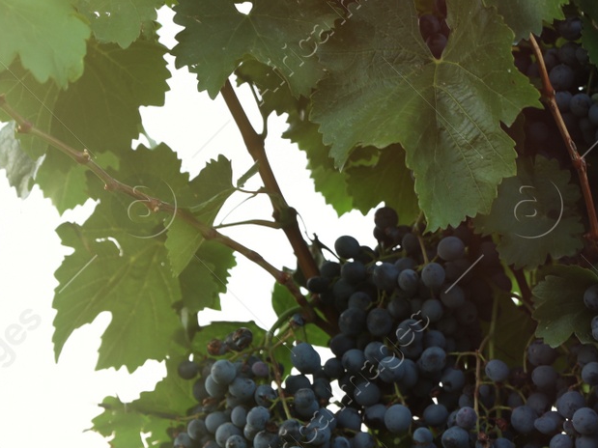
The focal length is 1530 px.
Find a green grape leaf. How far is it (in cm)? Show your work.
Location: (426, 98)
Edge pixels: (349, 20), (503, 178)
Apparent size = sqrt((503 - 349)**2 + (178 - 20)**2) = 221 px
Real size ~ 10.3 cm
Depth = focal length * real size / apparent size = 1530 * 10.3 / 221 = 71.3 cm
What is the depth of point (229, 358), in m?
0.822
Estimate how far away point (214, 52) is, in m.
0.738
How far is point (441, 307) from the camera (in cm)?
78.4
